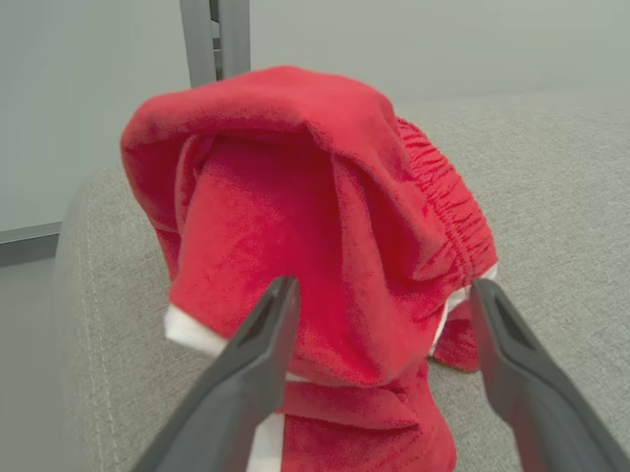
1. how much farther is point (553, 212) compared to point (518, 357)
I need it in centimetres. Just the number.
20.4
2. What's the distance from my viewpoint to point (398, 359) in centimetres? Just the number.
11.5
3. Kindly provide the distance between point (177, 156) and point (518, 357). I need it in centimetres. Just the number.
11.1
